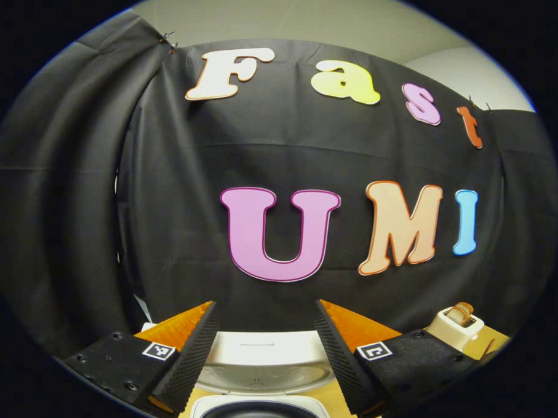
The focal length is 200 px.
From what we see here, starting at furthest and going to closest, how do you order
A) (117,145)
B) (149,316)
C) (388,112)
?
(388,112), (149,316), (117,145)

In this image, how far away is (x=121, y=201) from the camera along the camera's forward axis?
379 millimetres

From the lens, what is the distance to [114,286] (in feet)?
1.04

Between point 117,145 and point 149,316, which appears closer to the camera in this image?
point 117,145

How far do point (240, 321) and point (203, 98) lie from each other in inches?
29.74

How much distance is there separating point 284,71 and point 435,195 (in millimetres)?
647

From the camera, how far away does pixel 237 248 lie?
1.624 ft

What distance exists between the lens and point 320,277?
0.50m

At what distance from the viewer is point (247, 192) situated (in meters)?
0.49

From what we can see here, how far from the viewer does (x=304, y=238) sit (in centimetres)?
49.3

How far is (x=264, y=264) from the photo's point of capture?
1.635 ft

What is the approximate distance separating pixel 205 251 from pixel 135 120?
0.46 m

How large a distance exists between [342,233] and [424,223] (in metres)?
0.29

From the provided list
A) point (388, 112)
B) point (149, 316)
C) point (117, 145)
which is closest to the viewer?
point (117, 145)

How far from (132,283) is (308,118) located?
693 millimetres

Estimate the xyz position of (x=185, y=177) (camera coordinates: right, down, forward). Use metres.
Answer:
(-0.243, -0.096, 0.467)

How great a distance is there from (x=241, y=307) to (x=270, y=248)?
217mm

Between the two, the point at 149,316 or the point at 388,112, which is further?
the point at 388,112

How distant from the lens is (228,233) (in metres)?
0.50

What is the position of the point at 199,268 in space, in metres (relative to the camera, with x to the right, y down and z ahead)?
(-0.203, 0.173, 0.455)

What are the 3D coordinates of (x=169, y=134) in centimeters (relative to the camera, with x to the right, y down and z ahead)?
(-29.8, -23.8, 44.6)

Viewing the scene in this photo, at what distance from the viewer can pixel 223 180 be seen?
19.28 inches
